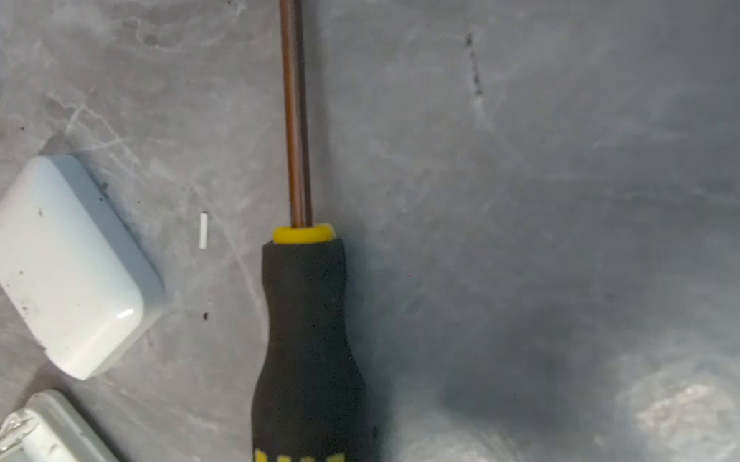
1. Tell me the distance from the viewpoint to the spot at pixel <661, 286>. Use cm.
9.7
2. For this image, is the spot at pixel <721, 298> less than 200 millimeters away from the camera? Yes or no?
yes
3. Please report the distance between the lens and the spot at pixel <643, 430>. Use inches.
4.0
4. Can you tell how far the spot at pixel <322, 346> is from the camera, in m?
0.103
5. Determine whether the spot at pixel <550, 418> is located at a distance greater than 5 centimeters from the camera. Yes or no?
yes
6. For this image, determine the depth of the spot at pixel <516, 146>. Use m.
0.102
